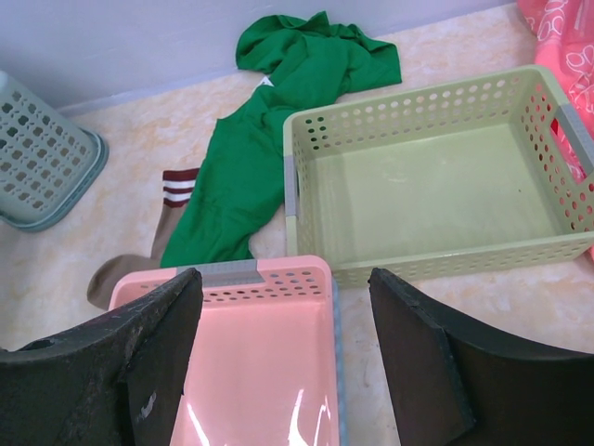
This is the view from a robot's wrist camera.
Query: hey which is further back, point (7, 235) or point (91, 422)
Result: Point (7, 235).
Query: Camera-to-point (562, 223) range? Measure in cm.
Result: Roughly 37.7 centimeters.
Query: Find the distance between point (507, 388) and the camera. Measure in cm.
Result: Roughly 5.7 centimeters.
Query: What's the distance to point (393, 236) from the camera position? Measure in cm.
Result: Roughly 42.4 centimeters.
Query: From this vantage point, how far off is point (104, 333)? Measure in cm.
Result: Roughly 8.0 centimeters.
Query: camera to point (337, 255) distance pls
Measure in cm.
Result: Roughly 43.0 centimeters.
